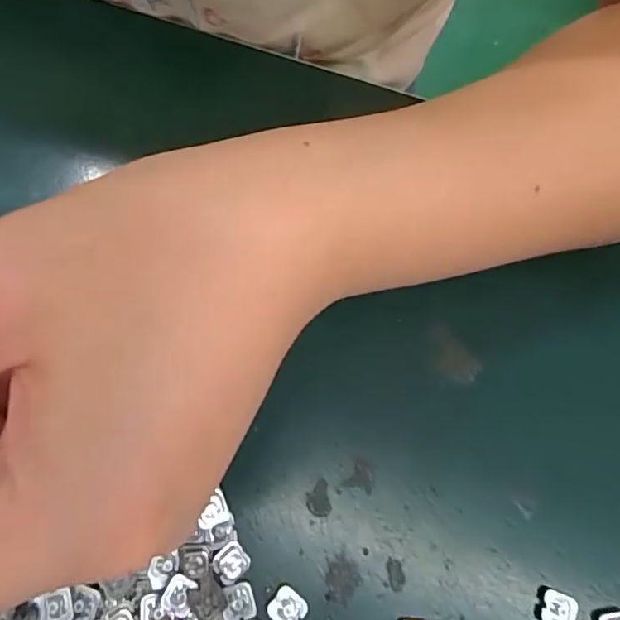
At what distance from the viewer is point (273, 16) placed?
203 mm

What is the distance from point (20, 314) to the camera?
82 mm

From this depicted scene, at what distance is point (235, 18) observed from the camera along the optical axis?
203 mm

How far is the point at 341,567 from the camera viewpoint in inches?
6.80

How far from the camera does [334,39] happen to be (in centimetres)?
23.0

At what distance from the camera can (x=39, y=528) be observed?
0.073m

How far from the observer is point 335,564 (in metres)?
0.173

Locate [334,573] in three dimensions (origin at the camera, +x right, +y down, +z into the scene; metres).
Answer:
(0.006, 0.081, 0.172)

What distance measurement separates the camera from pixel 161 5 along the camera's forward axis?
207 mm

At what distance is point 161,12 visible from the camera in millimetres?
213
